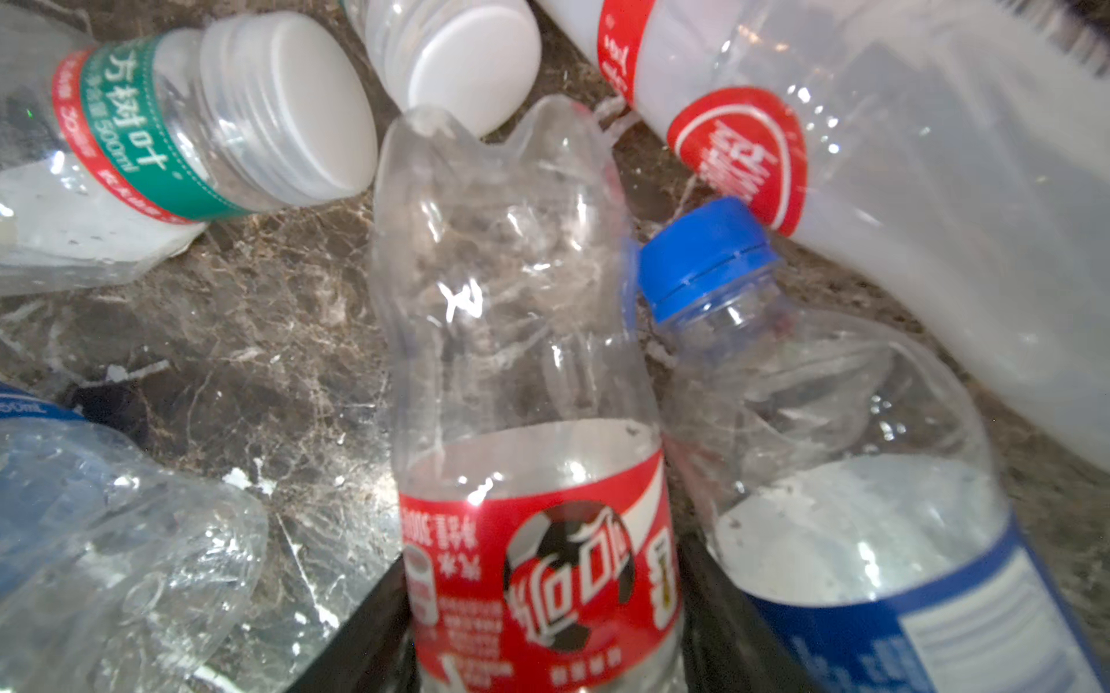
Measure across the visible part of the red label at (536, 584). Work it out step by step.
Physical span ≈ 5.0 cm
Edges: (411, 605), (676, 561)
Span in the image = √((676 - 411)² + (605 - 561)²) = 269 px
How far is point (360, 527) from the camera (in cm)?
13.4
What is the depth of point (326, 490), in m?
0.14
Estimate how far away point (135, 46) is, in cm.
8.8
